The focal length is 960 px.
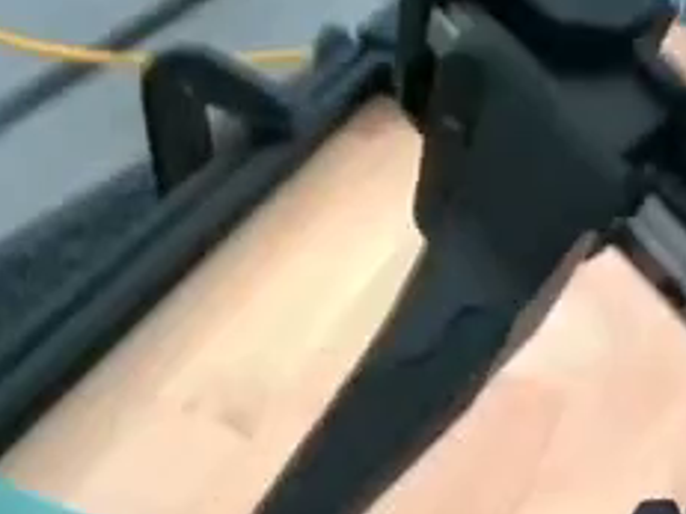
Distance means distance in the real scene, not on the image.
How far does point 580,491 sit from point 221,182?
18.7cm

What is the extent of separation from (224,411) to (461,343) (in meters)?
0.225

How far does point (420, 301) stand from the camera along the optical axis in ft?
0.375

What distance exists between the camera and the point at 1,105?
196.5 cm

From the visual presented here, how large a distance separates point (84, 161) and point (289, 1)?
0.705 meters

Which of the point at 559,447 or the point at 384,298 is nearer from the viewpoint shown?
the point at 559,447

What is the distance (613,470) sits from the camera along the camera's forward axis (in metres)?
0.304

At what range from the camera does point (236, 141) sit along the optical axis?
416mm

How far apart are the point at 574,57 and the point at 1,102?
1.972 meters

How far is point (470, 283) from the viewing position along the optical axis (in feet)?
0.373

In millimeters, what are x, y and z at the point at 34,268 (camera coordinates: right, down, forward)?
(-103, 6, 372)

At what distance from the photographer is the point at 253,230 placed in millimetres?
398

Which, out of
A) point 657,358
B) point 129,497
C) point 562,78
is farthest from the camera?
point 657,358

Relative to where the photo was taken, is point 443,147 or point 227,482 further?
point 227,482

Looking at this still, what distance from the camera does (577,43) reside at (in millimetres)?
114

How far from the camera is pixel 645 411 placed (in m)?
0.323

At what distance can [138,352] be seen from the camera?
1.147 ft

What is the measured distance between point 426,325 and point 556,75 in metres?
0.034

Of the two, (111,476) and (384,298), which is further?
(384,298)

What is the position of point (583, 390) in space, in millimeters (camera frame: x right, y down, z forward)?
(84, 47, 331)

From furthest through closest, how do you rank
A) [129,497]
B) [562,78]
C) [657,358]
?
1. [657,358]
2. [129,497]
3. [562,78]

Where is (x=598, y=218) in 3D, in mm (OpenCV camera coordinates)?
(30, -5, 111)

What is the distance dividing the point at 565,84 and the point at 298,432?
0.222 meters
